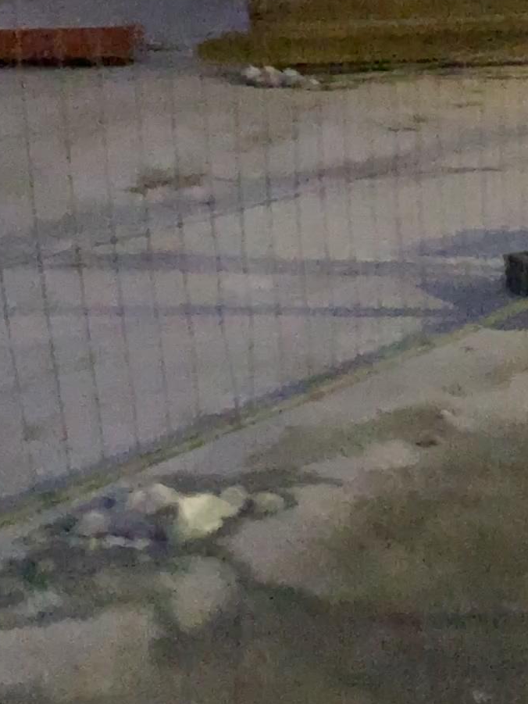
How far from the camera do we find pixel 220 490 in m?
3.41

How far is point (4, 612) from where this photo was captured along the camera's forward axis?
2.87 meters

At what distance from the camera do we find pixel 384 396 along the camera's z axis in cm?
398

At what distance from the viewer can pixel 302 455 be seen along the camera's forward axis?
361 cm

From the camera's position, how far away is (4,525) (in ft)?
10.5

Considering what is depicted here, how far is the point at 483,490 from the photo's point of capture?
3.33 meters

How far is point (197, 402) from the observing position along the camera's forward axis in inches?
157

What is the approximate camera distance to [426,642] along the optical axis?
8.72ft

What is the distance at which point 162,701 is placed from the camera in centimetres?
250
